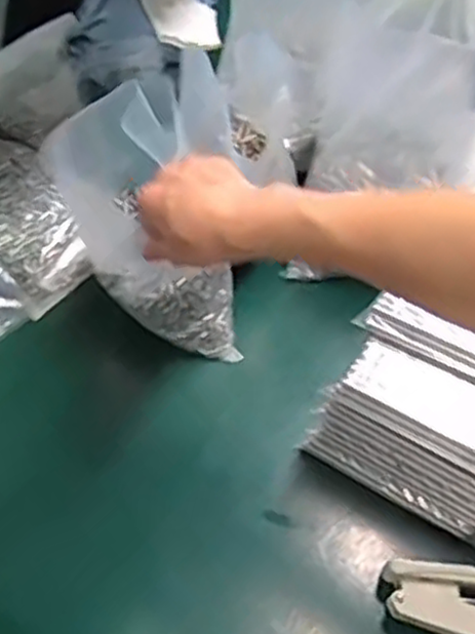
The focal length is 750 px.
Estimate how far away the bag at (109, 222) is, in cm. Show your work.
Edges: (130, 80), (220, 361)
True size ~ 25.3 cm
Size in pixels = sqrt((220 - 130)**2 + (361 - 80)**2) = 295 px
Distance from the camera = focal length * true size / size in pixels = 750 * 25.3 / 295 = 64.3 cm
